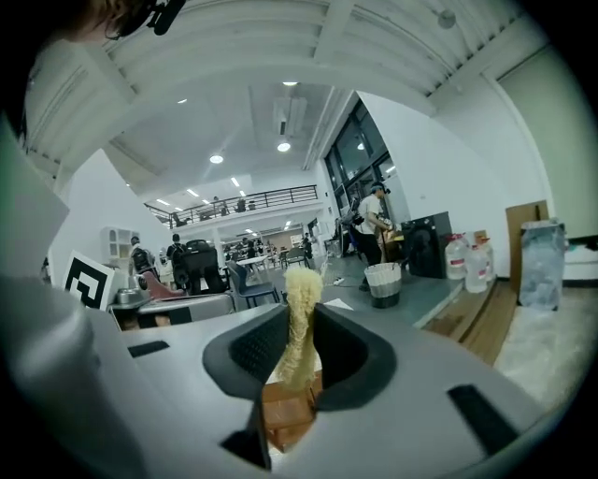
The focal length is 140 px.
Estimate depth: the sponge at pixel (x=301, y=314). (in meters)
Around 0.10 metres.
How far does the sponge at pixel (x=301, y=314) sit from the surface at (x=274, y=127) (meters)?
Around 5.09 metres.
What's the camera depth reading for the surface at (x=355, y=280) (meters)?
Around 2.29 metres.
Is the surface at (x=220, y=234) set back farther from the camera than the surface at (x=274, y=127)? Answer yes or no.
Yes.
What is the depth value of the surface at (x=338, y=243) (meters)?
Around 4.66 metres.
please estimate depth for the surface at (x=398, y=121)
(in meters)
Around 1.76 metres.
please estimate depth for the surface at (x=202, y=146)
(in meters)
Around 3.57 metres.
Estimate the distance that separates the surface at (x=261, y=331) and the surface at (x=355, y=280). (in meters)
Around 2.51 metres.
